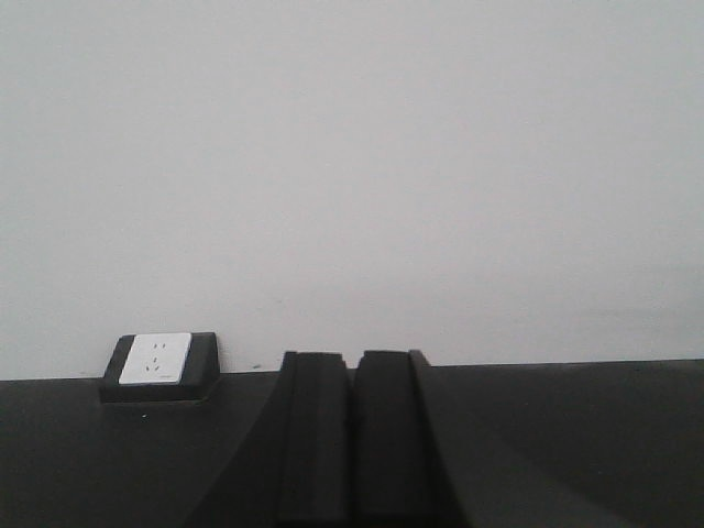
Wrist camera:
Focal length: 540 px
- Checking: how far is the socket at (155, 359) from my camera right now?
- 79.8 centimeters
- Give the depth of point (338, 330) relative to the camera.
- 83.8 centimeters
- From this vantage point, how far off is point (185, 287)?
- 83.5 centimeters
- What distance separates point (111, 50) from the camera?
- 78.1 centimeters
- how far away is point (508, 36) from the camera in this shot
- 75.5 centimeters
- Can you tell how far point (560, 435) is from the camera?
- 63.2 centimeters
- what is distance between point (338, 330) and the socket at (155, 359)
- 27.0 centimeters
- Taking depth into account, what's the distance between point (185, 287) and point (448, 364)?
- 42.0 centimeters
